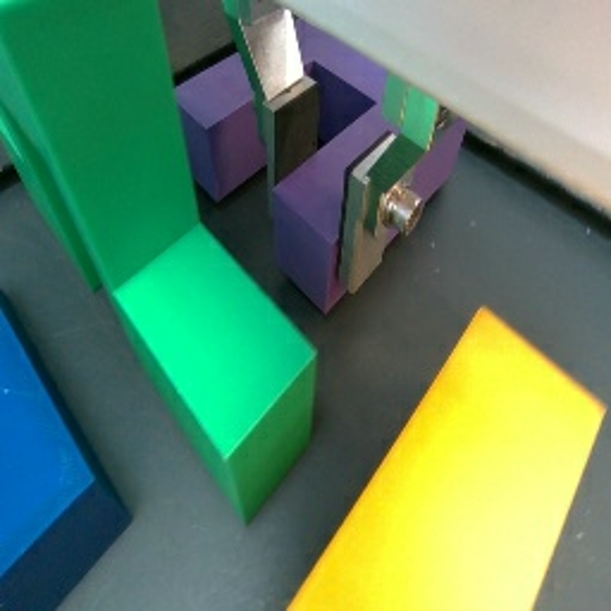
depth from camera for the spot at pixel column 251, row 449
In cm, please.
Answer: Roughly 9.2 centimeters.
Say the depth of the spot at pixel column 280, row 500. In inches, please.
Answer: That's 4.8 inches.
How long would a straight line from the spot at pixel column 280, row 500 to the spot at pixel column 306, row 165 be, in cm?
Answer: About 10.3 centimeters.
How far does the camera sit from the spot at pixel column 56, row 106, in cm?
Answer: 7.3 centimeters from the camera.
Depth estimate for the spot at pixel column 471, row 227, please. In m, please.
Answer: Close to 0.183 meters.
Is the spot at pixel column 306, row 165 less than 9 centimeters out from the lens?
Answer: No
